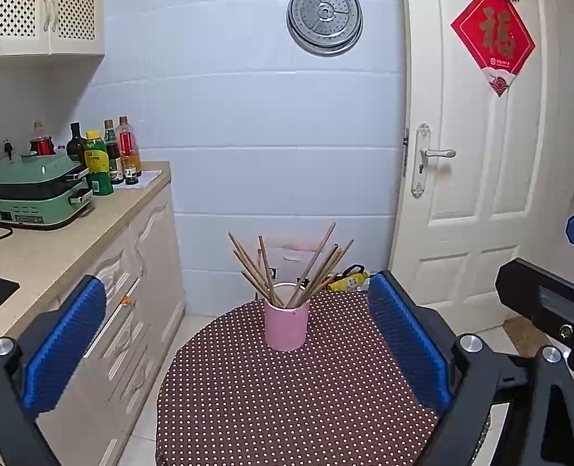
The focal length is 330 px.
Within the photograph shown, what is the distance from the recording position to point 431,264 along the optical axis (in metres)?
1.24

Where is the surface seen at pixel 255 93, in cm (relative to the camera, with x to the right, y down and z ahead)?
(-10.8, -51.5, 115.3)

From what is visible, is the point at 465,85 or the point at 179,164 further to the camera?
the point at 179,164

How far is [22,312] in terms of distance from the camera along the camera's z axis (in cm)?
48.5

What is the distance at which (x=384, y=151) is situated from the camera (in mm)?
1254

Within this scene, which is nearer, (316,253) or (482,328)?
(316,253)

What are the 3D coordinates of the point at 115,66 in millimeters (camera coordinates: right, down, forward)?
(-683, -661, 1085)

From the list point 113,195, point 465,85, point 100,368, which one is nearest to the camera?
point 100,368

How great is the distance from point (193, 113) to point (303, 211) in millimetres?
593

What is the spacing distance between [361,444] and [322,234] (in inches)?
41.21

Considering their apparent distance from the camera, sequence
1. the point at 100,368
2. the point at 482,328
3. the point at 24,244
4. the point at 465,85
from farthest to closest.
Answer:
the point at 482,328 → the point at 465,85 → the point at 100,368 → the point at 24,244

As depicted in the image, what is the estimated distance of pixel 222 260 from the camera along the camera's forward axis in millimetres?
1489

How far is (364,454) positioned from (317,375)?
0.584 ft

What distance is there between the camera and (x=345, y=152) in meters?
1.26

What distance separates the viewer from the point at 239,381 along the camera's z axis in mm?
530

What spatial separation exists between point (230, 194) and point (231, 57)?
1.794 feet

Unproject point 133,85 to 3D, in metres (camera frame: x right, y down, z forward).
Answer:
(-0.602, -0.581, 1.127)

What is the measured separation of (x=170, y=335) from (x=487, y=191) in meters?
1.46

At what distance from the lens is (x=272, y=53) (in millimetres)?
1081

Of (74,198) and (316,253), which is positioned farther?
(316,253)

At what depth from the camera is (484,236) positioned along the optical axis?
121.0 centimetres

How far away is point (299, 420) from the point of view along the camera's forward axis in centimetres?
46.3

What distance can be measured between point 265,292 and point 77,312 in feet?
1.55
